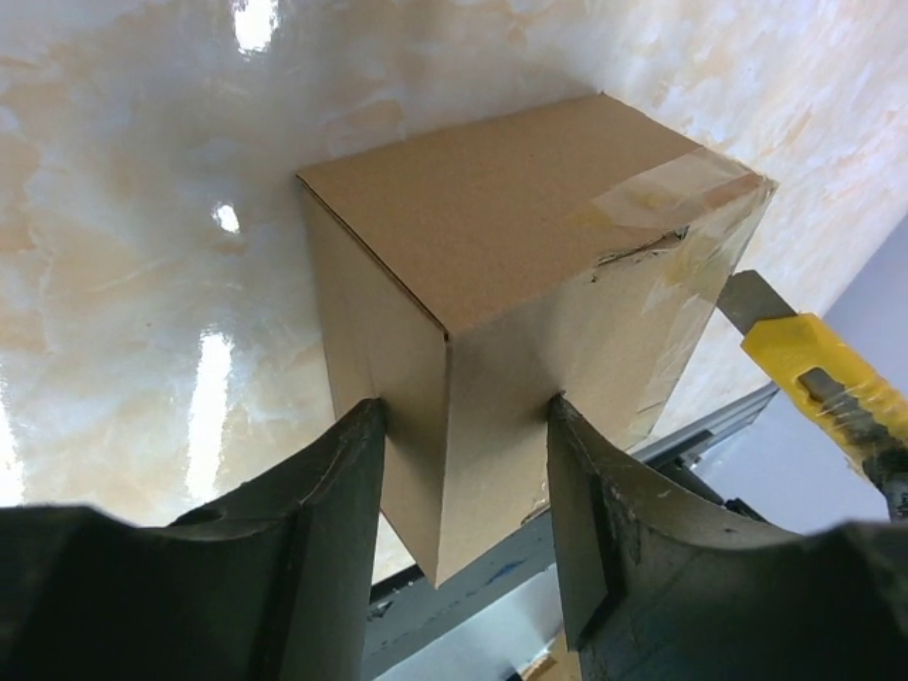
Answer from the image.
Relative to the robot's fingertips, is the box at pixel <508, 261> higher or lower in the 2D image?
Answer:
higher
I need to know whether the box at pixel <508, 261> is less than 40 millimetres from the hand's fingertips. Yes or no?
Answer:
no
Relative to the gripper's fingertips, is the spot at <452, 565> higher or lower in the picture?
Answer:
lower
